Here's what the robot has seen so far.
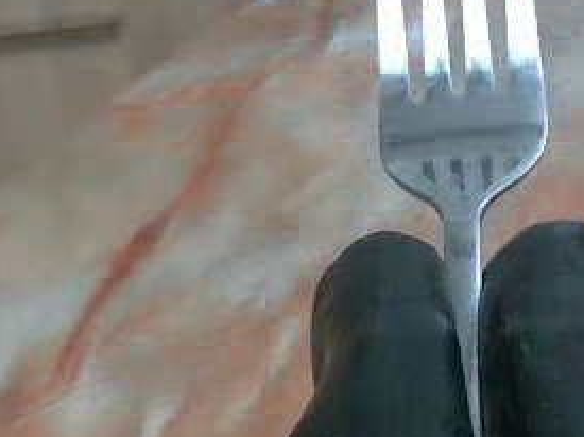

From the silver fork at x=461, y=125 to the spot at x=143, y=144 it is 0.473 meters.
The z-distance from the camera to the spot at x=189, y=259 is 0.414 meters.
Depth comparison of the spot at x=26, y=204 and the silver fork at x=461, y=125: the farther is the spot at x=26, y=204.
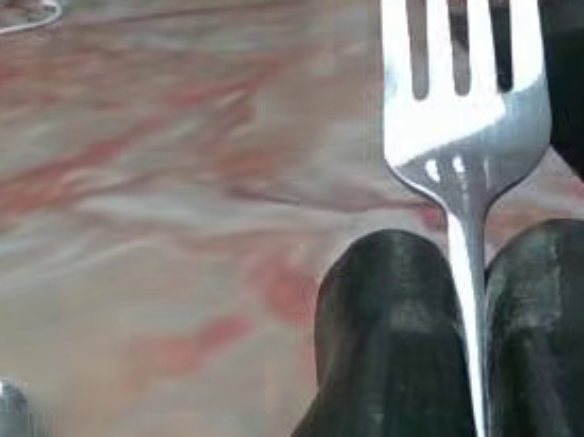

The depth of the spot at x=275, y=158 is 0.475 meters.
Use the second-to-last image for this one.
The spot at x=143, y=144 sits 0.577 meters from the camera.
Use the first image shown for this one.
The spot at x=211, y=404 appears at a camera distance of 0.308 meters.
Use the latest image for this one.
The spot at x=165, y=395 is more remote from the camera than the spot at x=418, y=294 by 0.220 meters.
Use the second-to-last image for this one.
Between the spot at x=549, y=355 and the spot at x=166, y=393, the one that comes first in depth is the spot at x=549, y=355.
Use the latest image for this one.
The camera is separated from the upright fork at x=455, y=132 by 0.116 meters.
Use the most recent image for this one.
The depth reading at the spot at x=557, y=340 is 0.075 meters.
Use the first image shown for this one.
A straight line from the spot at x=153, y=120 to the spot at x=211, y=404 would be 0.351 meters long.
